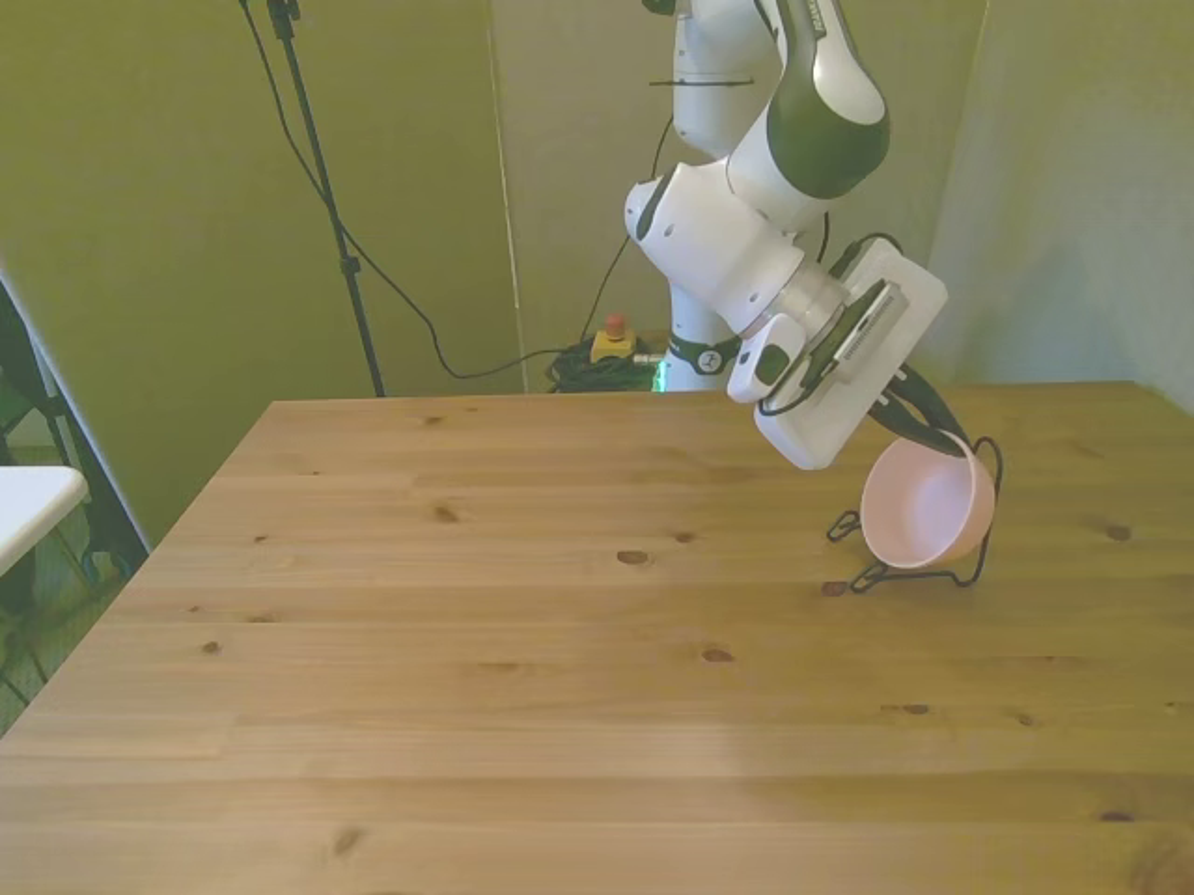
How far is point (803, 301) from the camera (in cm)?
58.6
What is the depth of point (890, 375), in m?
0.622
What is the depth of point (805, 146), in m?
0.547
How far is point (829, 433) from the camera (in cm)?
61.2
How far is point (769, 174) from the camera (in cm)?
58.4
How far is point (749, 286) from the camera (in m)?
0.590
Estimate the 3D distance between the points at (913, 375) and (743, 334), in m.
0.151
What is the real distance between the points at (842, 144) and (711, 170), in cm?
12.3
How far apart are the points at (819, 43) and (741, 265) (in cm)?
18.0
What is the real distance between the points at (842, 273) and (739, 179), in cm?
11.8
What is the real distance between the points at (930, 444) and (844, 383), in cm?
10.1
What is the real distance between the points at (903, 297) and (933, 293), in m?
0.027
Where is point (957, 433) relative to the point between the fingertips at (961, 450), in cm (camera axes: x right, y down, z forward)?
-0.9, -1.4, -1.2
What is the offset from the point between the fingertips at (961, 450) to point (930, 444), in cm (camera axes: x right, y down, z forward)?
-2.9, -0.5, -0.2
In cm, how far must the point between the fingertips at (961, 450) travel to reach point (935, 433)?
3.5
